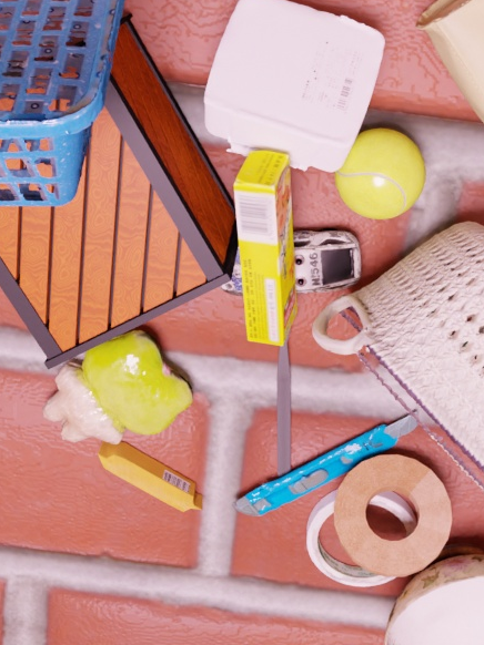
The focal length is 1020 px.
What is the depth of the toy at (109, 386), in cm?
81.7
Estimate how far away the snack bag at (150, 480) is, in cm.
85.1
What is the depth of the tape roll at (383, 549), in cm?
82.0
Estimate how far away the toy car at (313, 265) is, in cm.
77.3
